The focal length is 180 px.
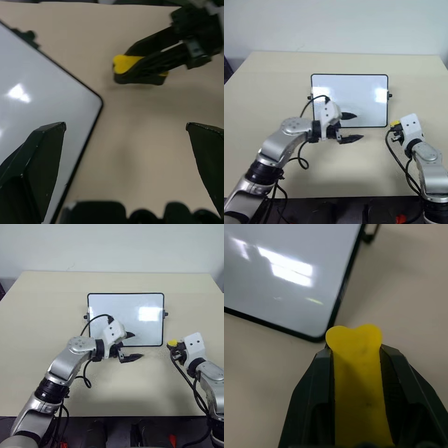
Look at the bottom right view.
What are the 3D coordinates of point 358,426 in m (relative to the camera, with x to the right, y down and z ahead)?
(0.010, 0.041, 0.083)

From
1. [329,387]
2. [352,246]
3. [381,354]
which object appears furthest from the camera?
[352,246]

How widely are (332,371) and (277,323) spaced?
91 mm

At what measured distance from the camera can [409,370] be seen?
71 mm

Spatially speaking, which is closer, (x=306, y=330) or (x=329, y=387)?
(x=329, y=387)

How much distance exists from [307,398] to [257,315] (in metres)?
0.114

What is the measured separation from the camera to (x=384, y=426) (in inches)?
3.22

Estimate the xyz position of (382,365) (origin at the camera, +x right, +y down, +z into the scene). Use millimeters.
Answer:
(23, 14, 89)

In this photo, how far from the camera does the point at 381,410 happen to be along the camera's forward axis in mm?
85

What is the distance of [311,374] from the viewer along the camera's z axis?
0.072 m

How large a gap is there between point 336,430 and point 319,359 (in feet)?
0.107

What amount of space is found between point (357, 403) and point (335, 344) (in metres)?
0.031

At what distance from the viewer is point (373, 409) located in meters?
0.085

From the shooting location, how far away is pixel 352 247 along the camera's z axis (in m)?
0.146

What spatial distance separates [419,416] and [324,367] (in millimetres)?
38

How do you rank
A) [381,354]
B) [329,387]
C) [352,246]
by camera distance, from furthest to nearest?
[352,246]
[381,354]
[329,387]

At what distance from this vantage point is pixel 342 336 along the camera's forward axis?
97 mm

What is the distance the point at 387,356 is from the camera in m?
0.084

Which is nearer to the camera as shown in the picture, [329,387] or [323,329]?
[329,387]

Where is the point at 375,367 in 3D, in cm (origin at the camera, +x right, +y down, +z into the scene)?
(2.0, 1.6, 9.2)

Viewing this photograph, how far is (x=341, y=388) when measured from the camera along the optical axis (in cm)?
8.8

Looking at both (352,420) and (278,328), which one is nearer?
(352,420)
